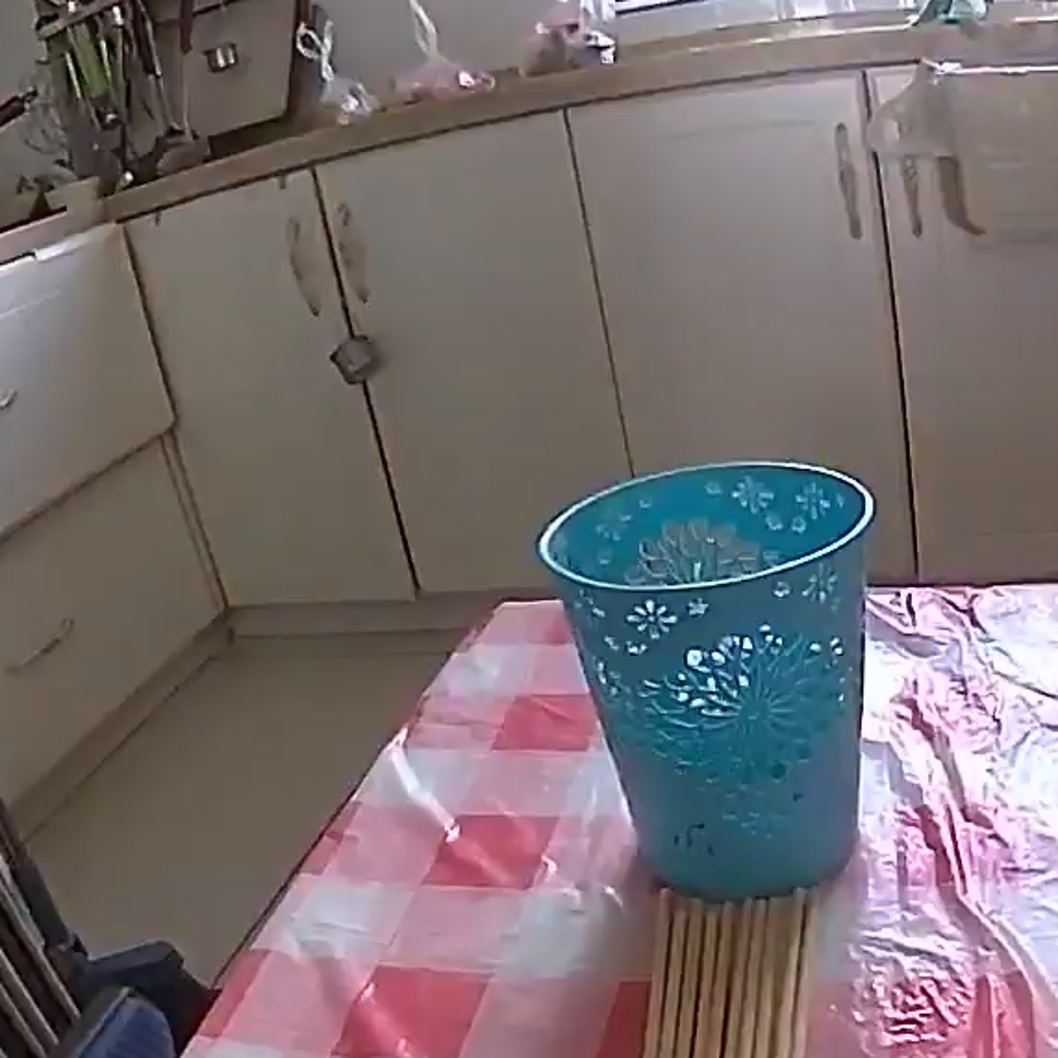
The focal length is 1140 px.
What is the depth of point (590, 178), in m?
1.324
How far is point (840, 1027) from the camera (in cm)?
41.2
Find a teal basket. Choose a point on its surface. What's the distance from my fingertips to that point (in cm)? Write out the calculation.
Where the fingertips would meet: at (646, 995), depth ≈ 12.9 cm
Teal basket: at (714, 590), depth ≈ 40.2 cm
Ahead = object depth − fingertip depth = 40.2 − 12.9 = 27.3 cm
Right of the fingertips ≈ 2.6 cm
Down from the fingertips ≈ -6.9 cm
Distance = √(ahead² + right² + down²) = √(27.3² + 2.6² + (-6.9)²) = 28.3 cm
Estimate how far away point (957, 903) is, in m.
0.461
